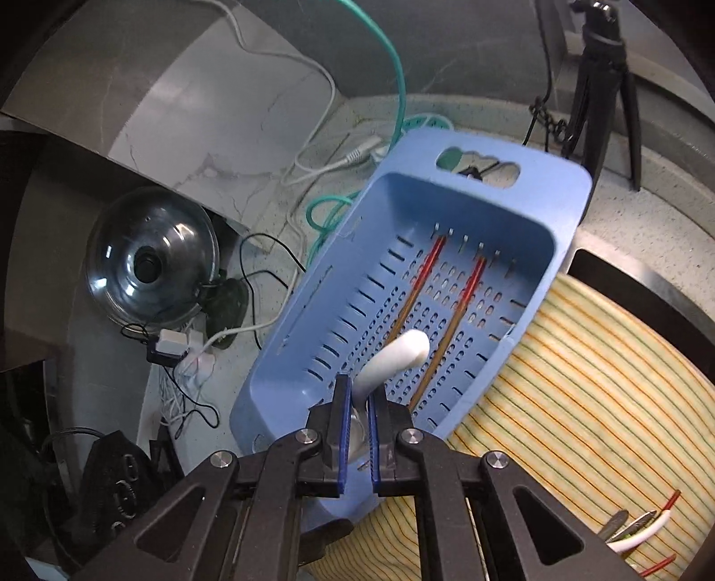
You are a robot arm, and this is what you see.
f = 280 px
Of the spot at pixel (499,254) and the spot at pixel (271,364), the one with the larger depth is the spot at pixel (271,364).
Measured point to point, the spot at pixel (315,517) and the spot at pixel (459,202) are 0.282 m apart.
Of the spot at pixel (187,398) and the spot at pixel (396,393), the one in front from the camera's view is the spot at pixel (396,393).
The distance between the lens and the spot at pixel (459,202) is 0.197 m.
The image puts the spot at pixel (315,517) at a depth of 0.178 m.
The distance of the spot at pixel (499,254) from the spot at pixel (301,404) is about 0.253 m.
